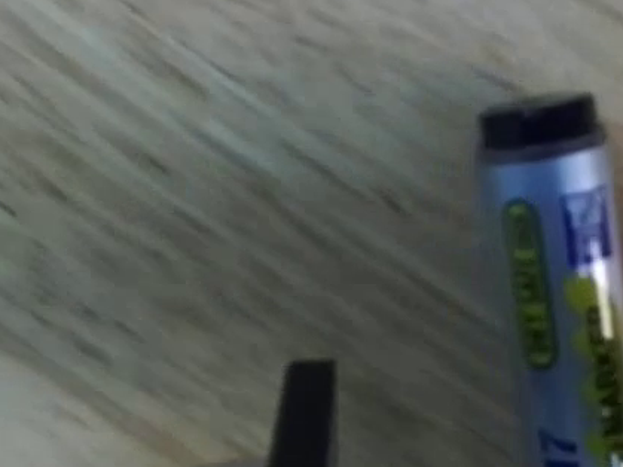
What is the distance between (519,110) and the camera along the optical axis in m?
0.149

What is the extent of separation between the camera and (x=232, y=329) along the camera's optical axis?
0.578 feet

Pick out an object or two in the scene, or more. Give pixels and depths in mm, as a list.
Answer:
- black marker (582, 375): 151 mm

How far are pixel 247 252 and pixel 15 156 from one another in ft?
0.128

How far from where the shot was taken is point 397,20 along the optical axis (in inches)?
6.43

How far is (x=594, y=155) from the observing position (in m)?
0.147

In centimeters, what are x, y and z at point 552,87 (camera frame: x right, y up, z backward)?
(3.6, 2.2, -16.2)

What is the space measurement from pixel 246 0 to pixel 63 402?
0.236 feet

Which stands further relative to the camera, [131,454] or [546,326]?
[131,454]

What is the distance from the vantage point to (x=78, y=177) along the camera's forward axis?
174 millimetres

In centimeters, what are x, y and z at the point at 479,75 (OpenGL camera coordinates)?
(2.5, 2.4, -16.3)

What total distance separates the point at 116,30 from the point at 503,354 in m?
0.078

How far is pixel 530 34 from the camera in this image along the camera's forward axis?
0.161 meters

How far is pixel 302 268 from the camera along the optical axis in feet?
0.567

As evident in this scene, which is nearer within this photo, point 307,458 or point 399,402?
point 307,458

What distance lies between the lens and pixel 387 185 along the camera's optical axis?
0.553 feet

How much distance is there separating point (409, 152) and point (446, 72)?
1.3 cm

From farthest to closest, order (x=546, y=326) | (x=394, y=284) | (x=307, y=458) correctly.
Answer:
(x=394, y=284)
(x=546, y=326)
(x=307, y=458)
